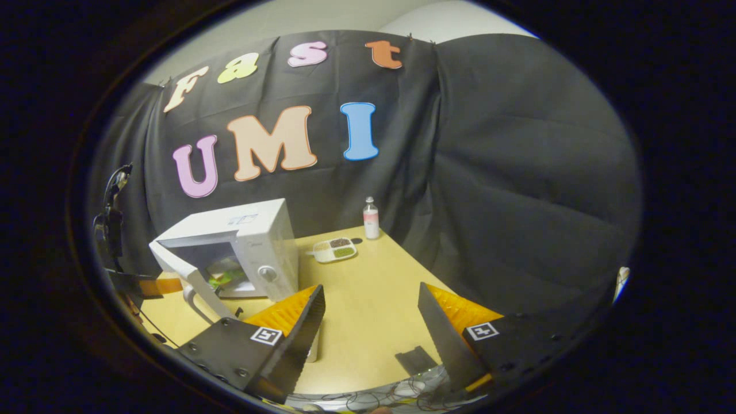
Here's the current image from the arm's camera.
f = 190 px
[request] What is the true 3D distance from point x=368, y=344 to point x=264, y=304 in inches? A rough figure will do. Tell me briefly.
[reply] It's about 12 in.
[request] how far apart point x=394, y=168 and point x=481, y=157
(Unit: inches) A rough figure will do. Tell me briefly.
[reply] Roughly 16 in.
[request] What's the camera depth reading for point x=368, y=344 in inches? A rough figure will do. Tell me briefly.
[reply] Roughly 11 in from the viewpoint.
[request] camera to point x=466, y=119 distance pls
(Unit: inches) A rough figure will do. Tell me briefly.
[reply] It's about 26 in away.
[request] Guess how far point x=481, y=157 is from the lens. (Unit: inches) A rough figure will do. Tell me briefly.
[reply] The depth is 25 in.
